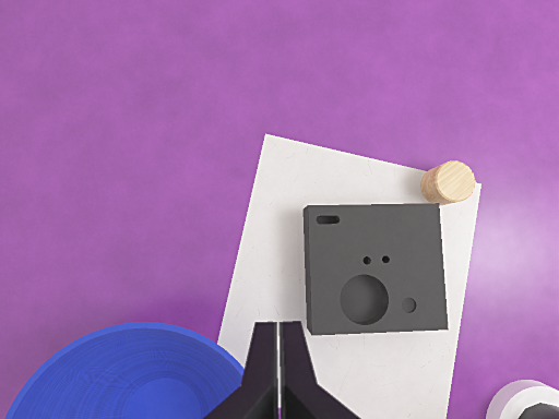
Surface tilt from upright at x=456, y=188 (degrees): 90
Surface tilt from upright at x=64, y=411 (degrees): 42
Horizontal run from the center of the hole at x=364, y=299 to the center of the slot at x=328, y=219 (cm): 8.1
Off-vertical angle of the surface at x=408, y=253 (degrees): 90
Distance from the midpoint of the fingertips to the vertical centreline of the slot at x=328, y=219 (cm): 8.5
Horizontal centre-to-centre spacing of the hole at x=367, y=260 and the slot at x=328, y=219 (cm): 5.2
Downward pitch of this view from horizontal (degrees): 83
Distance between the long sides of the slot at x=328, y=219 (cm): 0.8
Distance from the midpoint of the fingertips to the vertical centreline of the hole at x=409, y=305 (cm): 13.6
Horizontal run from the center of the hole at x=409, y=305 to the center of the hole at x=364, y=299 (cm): 4.2
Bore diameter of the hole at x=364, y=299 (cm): 4.6
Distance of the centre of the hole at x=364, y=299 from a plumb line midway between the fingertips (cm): 9.3
